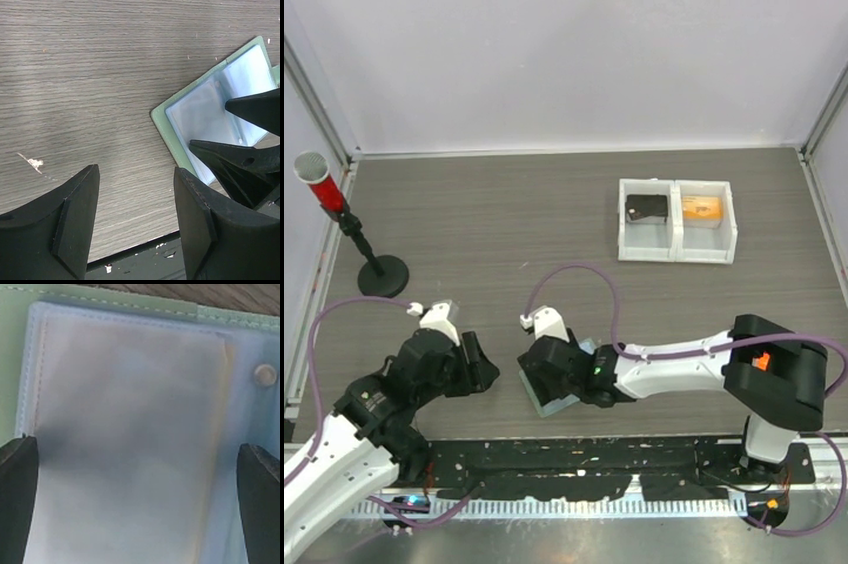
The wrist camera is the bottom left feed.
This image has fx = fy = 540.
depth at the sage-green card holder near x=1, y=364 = 158 millimeters.
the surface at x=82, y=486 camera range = 160 millimeters.
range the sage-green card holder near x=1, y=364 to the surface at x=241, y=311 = 71 millimeters.
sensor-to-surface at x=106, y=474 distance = 159 millimeters.
